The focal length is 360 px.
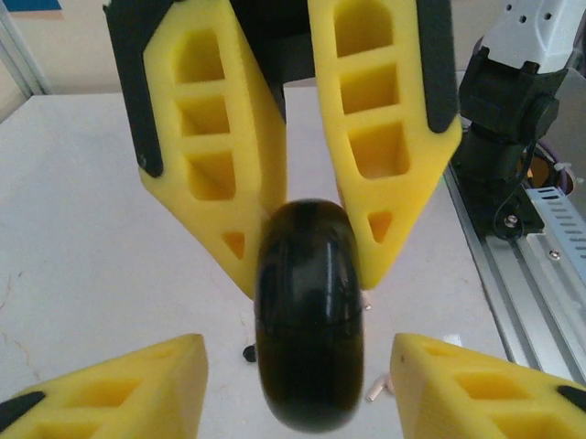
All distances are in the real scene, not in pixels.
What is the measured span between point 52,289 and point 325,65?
0.405 metres

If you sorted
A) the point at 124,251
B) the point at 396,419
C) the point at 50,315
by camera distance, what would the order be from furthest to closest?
the point at 124,251 → the point at 50,315 → the point at 396,419

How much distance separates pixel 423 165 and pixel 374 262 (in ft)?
0.071

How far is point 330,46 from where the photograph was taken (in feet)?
0.219

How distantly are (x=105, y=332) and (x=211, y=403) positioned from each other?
0.126 meters

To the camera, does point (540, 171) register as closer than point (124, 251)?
No

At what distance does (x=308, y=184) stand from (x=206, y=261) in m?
0.160

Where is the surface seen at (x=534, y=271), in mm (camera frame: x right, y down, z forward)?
(235, 51, 348)

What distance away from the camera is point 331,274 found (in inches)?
2.56

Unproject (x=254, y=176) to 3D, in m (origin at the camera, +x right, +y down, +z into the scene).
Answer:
(-0.008, -0.009, 0.074)

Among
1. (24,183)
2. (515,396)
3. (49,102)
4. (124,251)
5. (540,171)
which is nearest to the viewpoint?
(515,396)

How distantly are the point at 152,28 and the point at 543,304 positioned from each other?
1.238ft

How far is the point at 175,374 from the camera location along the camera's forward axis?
7.3 centimetres

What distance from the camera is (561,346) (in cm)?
29.7

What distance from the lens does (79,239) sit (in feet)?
1.357

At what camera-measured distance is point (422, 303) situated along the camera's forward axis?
13.07 inches

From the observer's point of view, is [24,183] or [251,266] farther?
[24,183]

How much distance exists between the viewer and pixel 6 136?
0.580m

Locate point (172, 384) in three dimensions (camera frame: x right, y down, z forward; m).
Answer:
(-0.024, 0.033, 0.071)

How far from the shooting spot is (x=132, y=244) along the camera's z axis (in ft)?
1.323

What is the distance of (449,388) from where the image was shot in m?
0.063

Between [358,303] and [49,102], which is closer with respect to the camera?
[358,303]

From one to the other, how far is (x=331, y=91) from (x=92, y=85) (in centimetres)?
80.6
